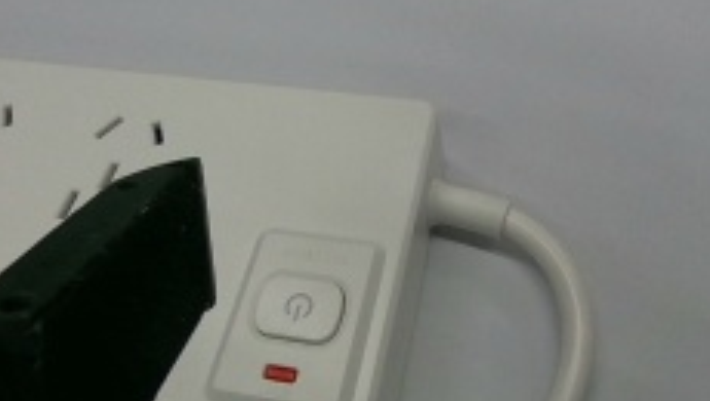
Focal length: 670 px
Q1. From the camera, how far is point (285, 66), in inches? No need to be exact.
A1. 8 inches

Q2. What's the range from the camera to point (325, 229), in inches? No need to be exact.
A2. 6 inches

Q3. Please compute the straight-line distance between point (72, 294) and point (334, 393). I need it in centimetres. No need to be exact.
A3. 7 centimetres

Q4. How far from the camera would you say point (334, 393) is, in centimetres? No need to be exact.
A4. 13 centimetres

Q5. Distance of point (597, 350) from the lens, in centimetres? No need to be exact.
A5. 15 centimetres

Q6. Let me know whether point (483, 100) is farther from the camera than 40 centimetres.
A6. no

